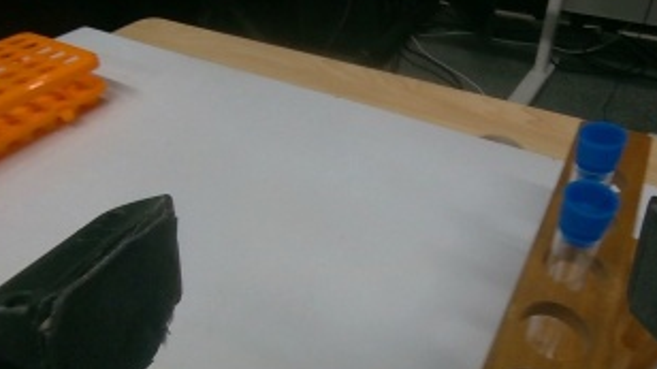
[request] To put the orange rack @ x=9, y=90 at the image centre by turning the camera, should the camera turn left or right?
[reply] left
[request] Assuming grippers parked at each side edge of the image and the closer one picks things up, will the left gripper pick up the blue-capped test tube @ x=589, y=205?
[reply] no
